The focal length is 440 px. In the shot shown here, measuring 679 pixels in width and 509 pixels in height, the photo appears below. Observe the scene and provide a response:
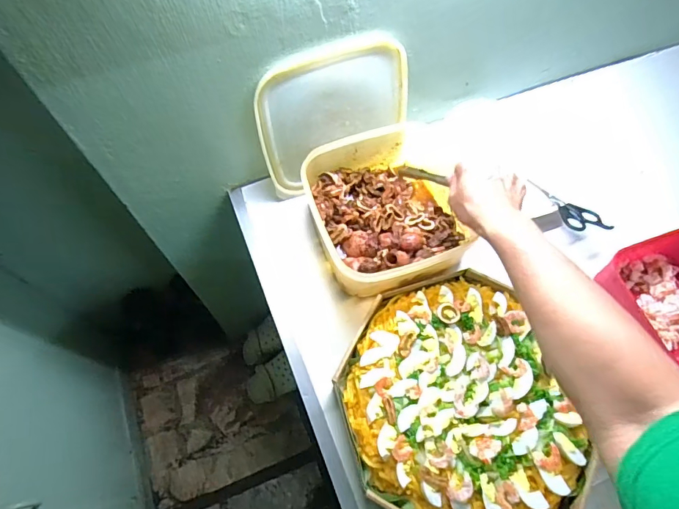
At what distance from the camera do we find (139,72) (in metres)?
0.467

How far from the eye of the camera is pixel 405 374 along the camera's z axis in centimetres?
53.7

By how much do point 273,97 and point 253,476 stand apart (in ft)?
3.321

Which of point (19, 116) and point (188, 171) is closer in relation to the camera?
point (188, 171)

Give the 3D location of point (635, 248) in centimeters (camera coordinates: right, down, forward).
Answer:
(43.4, -0.8, 64.9)

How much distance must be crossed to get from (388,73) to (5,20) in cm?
41.7

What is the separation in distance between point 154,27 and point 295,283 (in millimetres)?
355

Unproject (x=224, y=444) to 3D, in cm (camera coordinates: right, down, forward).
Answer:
(-31.4, 51.9, 121.3)

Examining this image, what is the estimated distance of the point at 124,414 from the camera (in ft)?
3.717

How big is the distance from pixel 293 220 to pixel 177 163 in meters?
0.185

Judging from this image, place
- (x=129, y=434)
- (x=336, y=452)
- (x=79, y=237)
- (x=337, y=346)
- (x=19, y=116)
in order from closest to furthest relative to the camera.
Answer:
(x=336, y=452), (x=337, y=346), (x=19, y=116), (x=79, y=237), (x=129, y=434)

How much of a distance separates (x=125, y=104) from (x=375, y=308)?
382mm

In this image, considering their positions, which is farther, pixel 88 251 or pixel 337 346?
pixel 88 251

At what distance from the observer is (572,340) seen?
1.140 ft

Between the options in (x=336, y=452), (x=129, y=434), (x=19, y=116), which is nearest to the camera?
(x=336, y=452)

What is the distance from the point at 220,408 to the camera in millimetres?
1248

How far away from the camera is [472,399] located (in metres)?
0.528

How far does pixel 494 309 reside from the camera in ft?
1.889

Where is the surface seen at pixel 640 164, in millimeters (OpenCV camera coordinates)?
(736, -220, 1084)

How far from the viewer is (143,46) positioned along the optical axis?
1.460 feet

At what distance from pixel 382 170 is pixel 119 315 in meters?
0.850

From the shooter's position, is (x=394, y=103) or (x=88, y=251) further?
(x=88, y=251)

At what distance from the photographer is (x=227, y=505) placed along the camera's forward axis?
3.756ft
